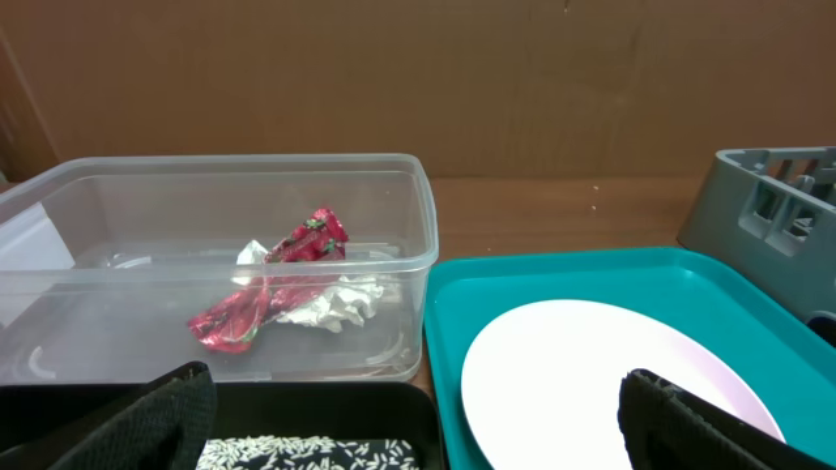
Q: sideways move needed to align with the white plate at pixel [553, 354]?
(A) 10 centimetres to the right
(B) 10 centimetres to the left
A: (A) 10 centimetres to the right
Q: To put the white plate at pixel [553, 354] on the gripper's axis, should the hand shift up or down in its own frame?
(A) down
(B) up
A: (A) down
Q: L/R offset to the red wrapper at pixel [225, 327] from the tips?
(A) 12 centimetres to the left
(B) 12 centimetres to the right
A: (A) 12 centimetres to the left
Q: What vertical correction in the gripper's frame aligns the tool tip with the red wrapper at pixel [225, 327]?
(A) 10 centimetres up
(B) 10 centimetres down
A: (B) 10 centimetres down
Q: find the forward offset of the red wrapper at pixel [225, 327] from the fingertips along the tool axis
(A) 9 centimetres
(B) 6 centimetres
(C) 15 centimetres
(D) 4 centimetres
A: (C) 15 centimetres
